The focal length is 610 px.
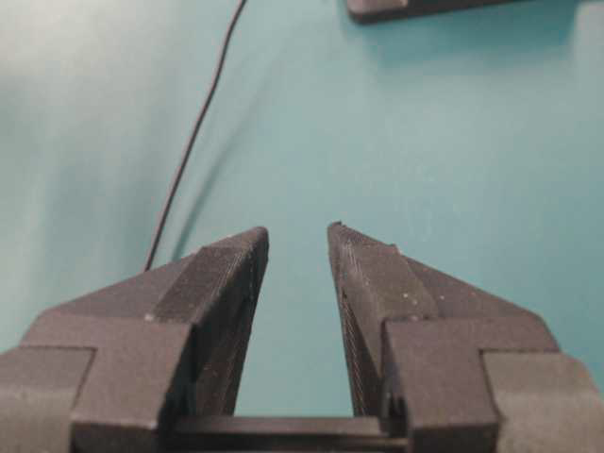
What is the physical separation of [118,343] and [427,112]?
0.268 meters

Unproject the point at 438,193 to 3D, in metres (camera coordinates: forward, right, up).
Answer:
(0.292, 0.067, 0.020)

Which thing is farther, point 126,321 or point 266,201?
point 266,201

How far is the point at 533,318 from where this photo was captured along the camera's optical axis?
87 mm

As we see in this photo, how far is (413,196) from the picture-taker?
293 mm

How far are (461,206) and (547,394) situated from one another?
22.3cm

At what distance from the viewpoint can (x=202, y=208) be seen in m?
0.303

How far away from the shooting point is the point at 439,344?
81 mm

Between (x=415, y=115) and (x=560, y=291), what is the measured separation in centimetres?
11.6

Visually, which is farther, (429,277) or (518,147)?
(518,147)

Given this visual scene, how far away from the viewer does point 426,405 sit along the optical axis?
0.070 m

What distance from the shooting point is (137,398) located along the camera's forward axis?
70 millimetres

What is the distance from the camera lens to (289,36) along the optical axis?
14.20 inches

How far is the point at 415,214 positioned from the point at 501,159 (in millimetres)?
52

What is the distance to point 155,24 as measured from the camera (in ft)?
1.247

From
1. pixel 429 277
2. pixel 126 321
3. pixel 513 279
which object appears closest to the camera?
pixel 126 321

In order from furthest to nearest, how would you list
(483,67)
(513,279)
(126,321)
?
(483,67), (513,279), (126,321)

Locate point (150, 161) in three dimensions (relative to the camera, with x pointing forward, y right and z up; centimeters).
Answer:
(32.5, -7.8, 3.9)

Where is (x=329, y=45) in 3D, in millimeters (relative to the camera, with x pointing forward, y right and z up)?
(353, 18, 109)

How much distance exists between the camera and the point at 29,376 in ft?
0.241

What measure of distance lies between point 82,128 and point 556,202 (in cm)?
25.2

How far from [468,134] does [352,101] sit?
0.065 meters
